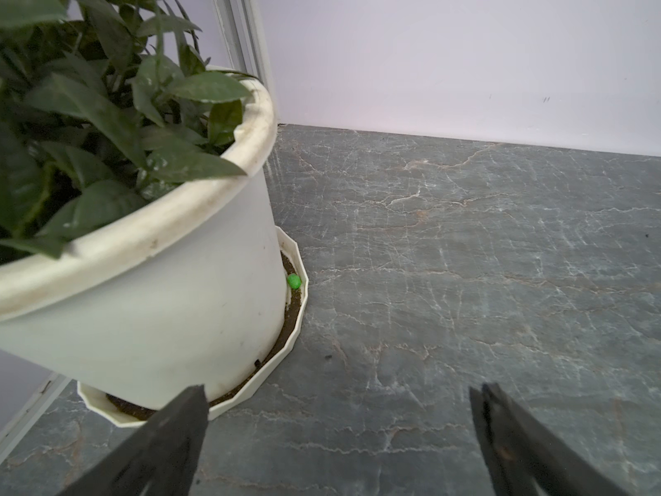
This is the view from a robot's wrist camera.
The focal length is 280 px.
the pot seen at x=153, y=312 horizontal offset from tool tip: left by 6.8 centimeters
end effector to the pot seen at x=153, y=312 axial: 2.0 centimeters
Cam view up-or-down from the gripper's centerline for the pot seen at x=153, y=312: up
